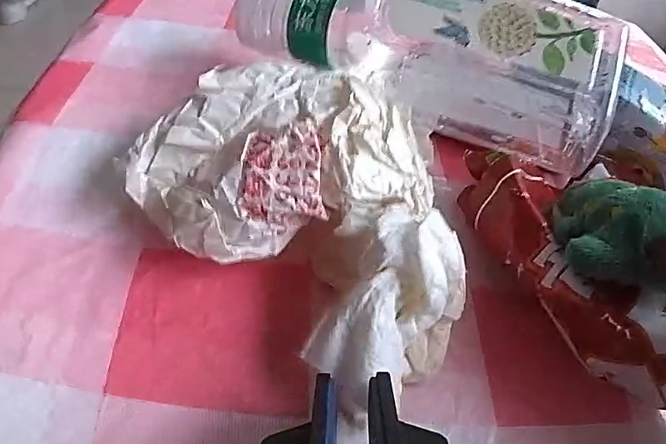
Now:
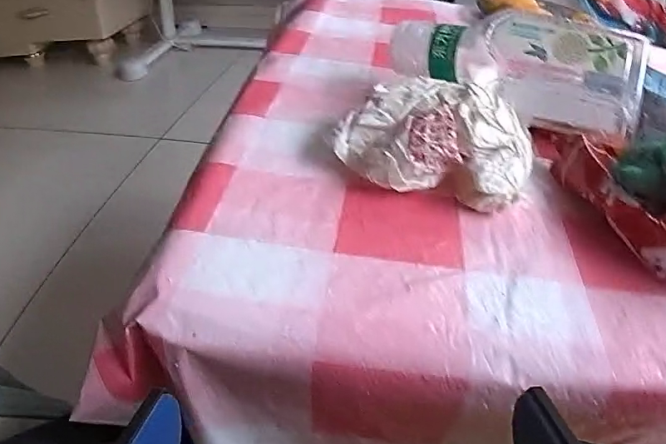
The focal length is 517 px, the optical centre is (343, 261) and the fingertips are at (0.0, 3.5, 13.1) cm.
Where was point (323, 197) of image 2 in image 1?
[102, 278]
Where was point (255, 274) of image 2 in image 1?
out of view
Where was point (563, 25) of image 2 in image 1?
out of view
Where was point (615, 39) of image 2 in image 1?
[570, 17]
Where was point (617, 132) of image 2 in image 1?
[561, 150]
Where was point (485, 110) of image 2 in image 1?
[372, 132]
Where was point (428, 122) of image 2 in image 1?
[276, 151]
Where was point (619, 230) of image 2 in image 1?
[556, 322]
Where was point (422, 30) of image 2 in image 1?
out of view
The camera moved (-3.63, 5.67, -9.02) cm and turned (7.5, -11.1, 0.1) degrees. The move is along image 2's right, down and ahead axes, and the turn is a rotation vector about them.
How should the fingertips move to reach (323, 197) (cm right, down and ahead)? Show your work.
Same point in image 1: (102, 278)
Lens distortion: large, but it mostly cancels out here
With the camera's turn undone = (102, 278) rotated by (-7.5, 11.1, -0.1) degrees = (213, 344)
Shift in y = 344 − 197 = 147 px
Pixels from centre = 344 − 261 = 83 px
Depth = (focal length × move down − pixels from centre × move ahead) / shift = (517 × 5.67 − 83 × (-9.02)) / 147 = (2931.39 − (-748.66)) / 147 = 3680.05 / 147 = 25.0 cm
Right of the camera = (x − centre x) × depth / focal length = (323 − 343) × 25.0 / 517 = -1.0 cm
Down from the camera = (y − centre y) × depth / focal length = (197 − 261) × 25.0 / 517 = -3.1 cm
From the fingertips = (right, down, depth) − fingertips = (-1.0, -3.1, 25.0) − (0.0, 3.5, 13.1) = (-1.0, -6.6, 11.9) cm
Between the fingers? no
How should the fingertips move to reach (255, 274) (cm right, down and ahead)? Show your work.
Same point in image 1: out of view, so can't triangulate
Depth by eye ≈ 20.7 cm
Right of the camera = (x − centre x) × depth / focal length = (255 − 343) × 20.7 / 517 = -3.5 cm
Down from the camera = (y − centre y) × depth / focal length = (274 − 261) × 20.7 / 517 = 0.5 cm
From the fingertips = (right, down, depth) − fingertips = (-3.5, 0.5, 20.7) − (0.0, 3.5, 13.1) = (-3.5, -3.0, 7.6) cm
Between the fingers? no
